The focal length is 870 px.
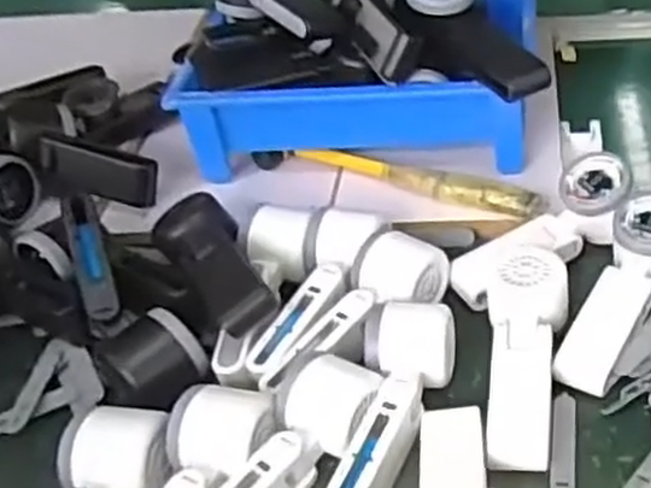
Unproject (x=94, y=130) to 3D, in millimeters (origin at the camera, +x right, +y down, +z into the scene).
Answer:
(-211, -106, 907)

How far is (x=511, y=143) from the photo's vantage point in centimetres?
73.7

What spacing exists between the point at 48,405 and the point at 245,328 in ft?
0.52

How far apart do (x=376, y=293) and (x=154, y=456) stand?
0.19 m

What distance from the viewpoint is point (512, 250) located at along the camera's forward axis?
2.200ft

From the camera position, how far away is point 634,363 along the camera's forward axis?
563mm

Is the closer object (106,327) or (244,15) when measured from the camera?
(106,327)

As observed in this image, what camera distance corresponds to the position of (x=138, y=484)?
1.850 feet

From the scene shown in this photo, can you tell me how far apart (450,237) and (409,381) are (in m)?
0.18

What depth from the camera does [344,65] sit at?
31.47 inches

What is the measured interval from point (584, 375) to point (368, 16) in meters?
0.37

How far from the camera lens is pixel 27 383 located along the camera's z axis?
68.7cm

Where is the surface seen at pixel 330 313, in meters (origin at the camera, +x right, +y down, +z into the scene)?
(0.006, 0.050, 0.629)

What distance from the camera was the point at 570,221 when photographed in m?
0.66

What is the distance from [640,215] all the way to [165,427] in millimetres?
362

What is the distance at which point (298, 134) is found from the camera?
808 millimetres

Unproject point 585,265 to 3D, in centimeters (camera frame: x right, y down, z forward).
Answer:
(20.6, 1.7, 66.6)

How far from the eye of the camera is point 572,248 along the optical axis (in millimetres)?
657

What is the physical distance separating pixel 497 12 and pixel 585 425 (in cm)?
45.4
